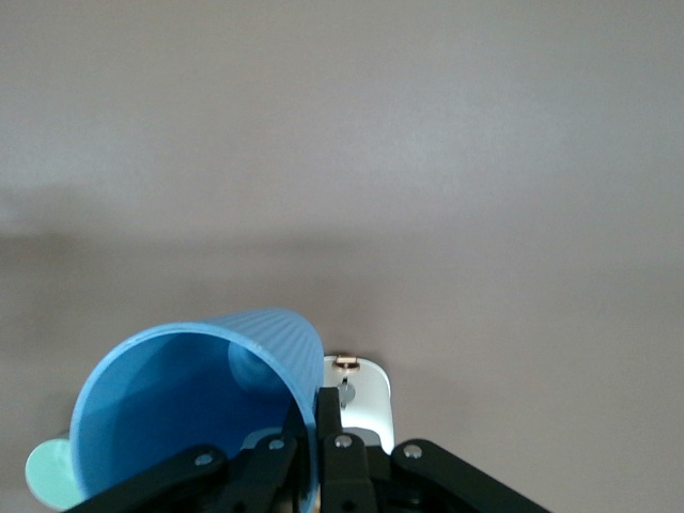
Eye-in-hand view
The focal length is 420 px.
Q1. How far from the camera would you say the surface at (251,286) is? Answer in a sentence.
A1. Measured from the camera, the surface at (251,286) is 0.604m away.

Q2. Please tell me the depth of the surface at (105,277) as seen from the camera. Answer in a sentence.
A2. As far as I can tell, the surface at (105,277) is 0.614m from the camera.

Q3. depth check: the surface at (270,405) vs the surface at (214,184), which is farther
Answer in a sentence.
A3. Between the surface at (270,405) and the surface at (214,184), the more distant from the lens is the surface at (214,184).

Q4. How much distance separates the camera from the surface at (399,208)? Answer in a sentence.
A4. Seen from the camera, the surface at (399,208) lies at a depth of 0.571m.

